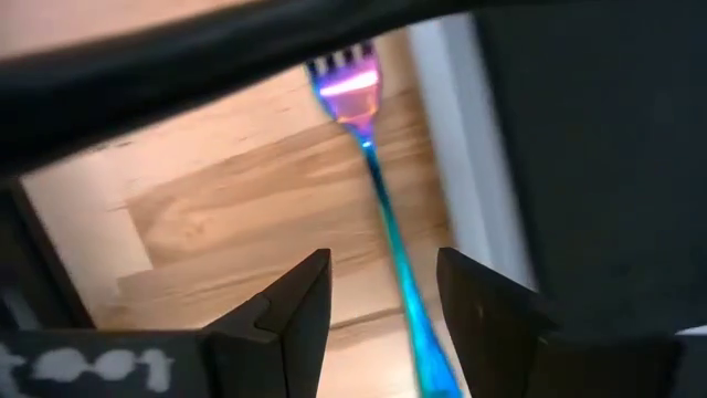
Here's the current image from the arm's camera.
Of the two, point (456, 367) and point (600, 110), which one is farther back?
point (456, 367)
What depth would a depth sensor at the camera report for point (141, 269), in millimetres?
Looks like 150 mm.
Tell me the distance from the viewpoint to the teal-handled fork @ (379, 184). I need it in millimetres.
I'd estimate 136 mm.
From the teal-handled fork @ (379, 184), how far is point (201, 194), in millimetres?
Best guess: 71 mm.
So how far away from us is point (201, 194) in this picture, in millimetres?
Somewhere near 143 mm.
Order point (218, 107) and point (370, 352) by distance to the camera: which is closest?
It looks like point (218, 107) is nearer.
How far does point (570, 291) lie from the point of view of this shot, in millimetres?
I'd say 149 mm.
